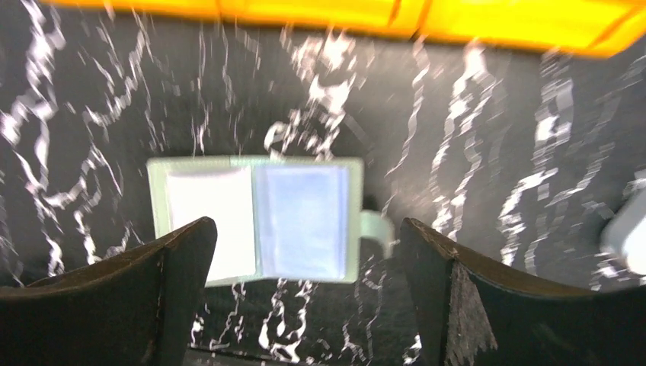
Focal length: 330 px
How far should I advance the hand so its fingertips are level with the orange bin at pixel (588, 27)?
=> Around 4.0 in
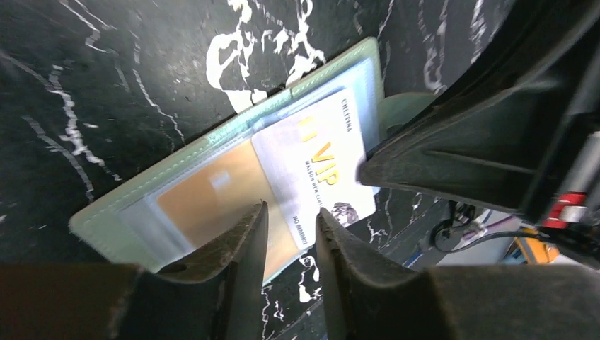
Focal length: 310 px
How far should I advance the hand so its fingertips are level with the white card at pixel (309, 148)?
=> Around 1.0 in
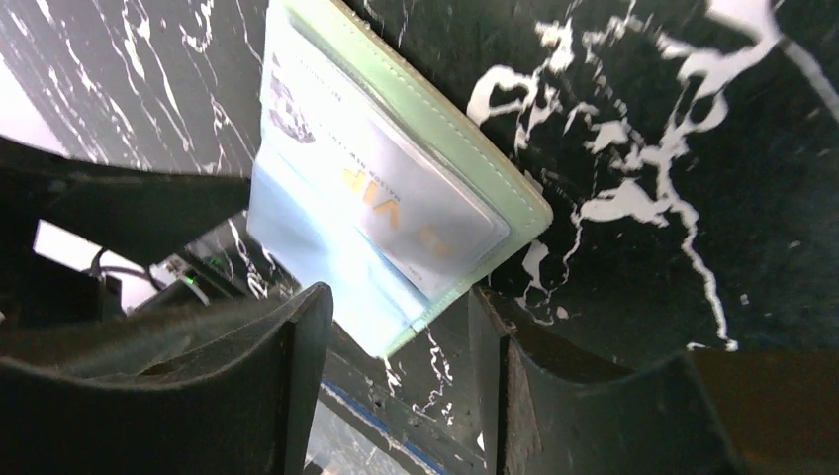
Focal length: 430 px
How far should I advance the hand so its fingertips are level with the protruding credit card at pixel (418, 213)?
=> Around 0.4 in
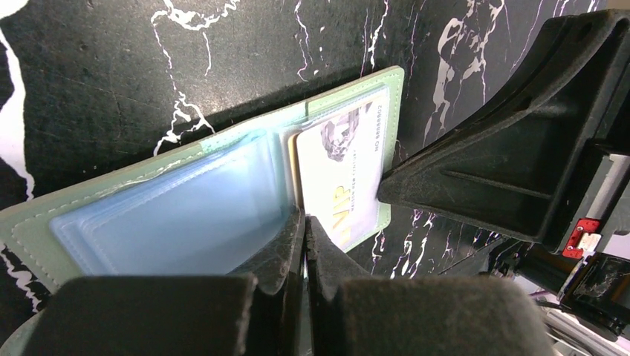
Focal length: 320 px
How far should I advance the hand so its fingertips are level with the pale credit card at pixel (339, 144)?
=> Around 1.0 in
